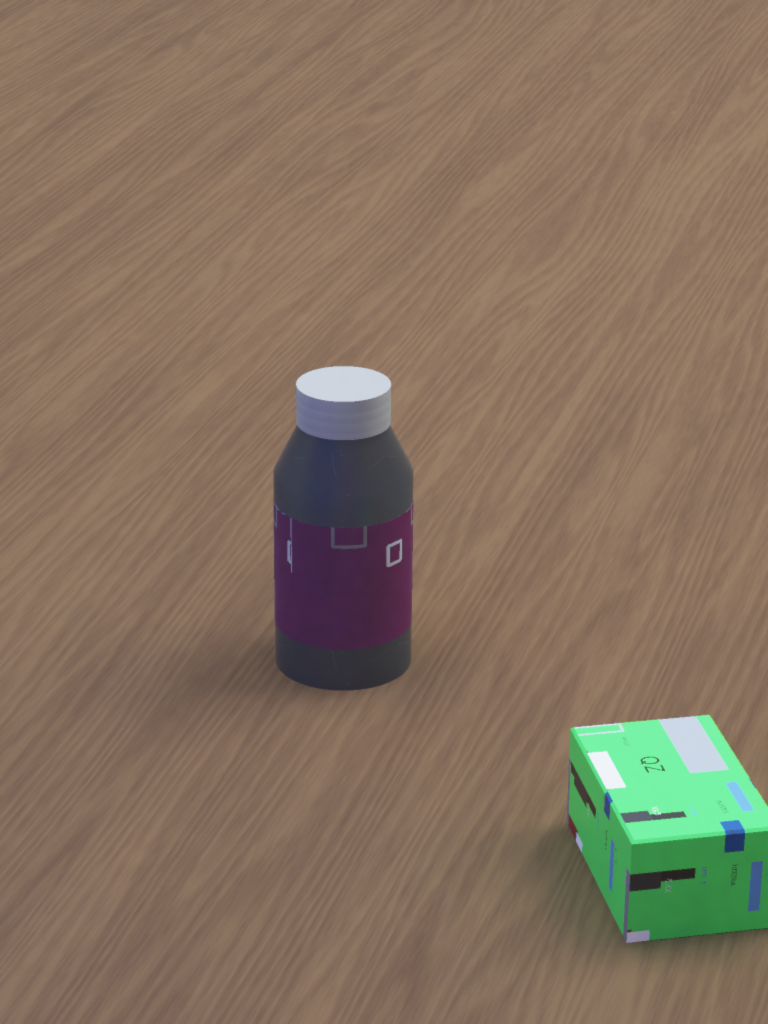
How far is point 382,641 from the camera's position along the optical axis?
0.867m

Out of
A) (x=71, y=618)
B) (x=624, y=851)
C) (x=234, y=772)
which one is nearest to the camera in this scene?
(x=624, y=851)

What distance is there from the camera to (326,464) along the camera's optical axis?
84.2 centimetres

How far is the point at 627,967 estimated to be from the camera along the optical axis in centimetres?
72.8

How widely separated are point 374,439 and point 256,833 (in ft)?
0.440

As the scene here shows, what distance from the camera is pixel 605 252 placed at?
126.4 cm

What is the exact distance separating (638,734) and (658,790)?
0.104 ft

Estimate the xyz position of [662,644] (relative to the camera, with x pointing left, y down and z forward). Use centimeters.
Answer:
(-9.3, 4.4, 90.1)

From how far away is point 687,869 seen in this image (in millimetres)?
731

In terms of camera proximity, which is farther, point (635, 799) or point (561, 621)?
point (561, 621)

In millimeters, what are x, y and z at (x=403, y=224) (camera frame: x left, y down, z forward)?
(-9, -139, 1300)

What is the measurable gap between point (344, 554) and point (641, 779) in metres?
0.141

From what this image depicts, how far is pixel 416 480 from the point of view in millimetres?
1023

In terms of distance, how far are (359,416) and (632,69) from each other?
0.770 metres

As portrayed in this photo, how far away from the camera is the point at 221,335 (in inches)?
45.72

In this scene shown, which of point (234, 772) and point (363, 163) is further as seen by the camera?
point (363, 163)

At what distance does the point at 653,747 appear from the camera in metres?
0.771

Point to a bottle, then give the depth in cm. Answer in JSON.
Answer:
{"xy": [343, 536], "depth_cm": 84.7}
